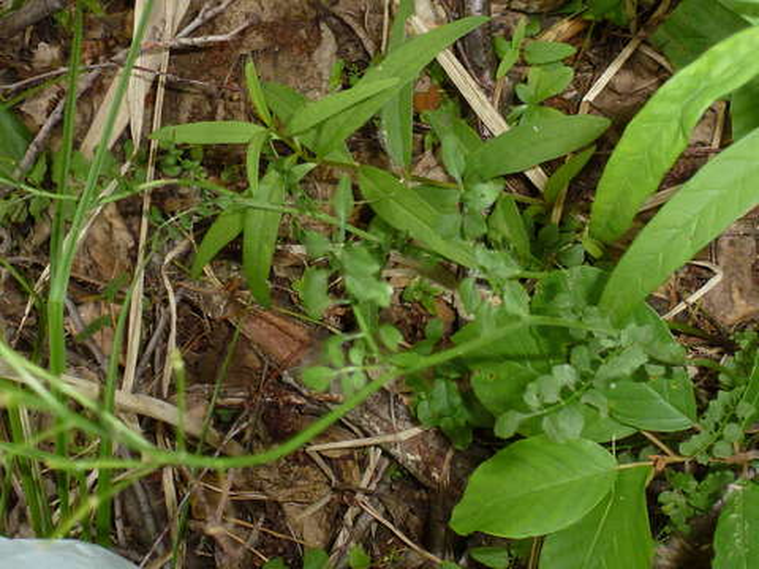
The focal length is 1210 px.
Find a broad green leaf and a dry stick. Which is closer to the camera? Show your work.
Broad green leaf: pixel (396, 70), depth ≈ 47.1 cm
Dry stick: pixel (476, 97), depth ≈ 54.4 cm
Comparison: 47.1 < 54.4
Closer to the camera: broad green leaf
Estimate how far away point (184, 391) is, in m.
0.57
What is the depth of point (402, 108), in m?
0.50
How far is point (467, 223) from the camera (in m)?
0.43
